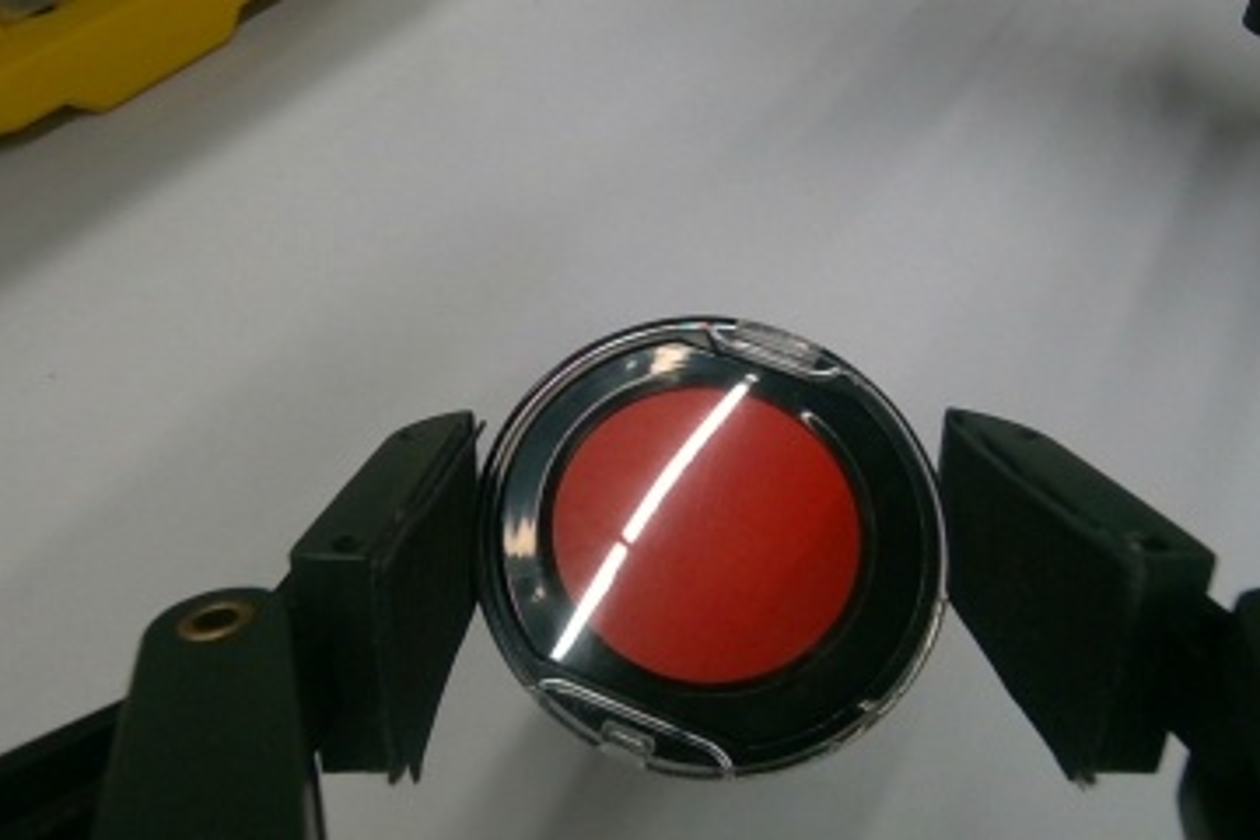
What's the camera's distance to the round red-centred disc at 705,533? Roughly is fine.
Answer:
3 inches.
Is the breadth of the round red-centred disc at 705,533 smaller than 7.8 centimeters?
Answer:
Yes.
